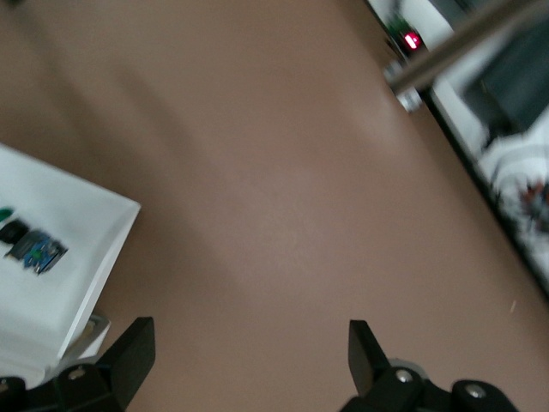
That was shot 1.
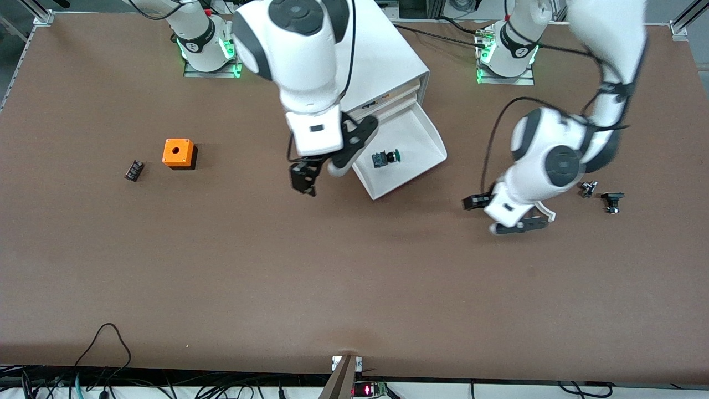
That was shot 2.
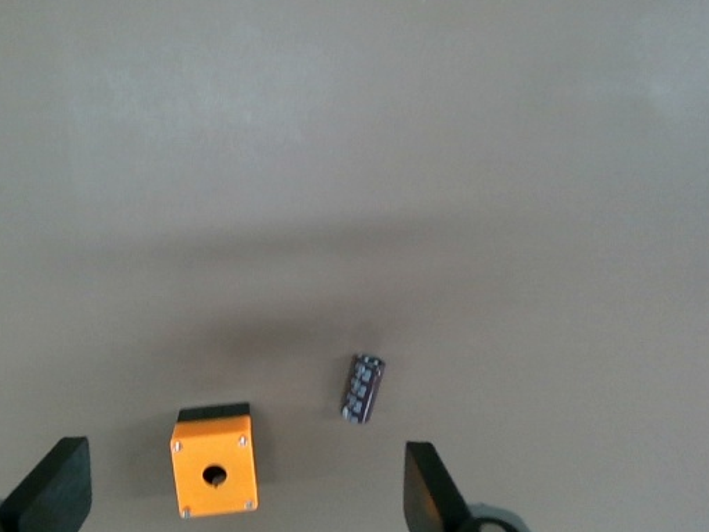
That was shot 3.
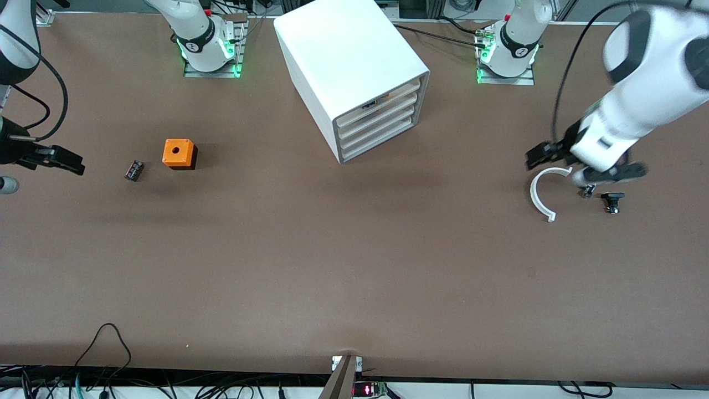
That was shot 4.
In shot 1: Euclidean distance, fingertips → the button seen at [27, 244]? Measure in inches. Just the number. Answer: 14.9
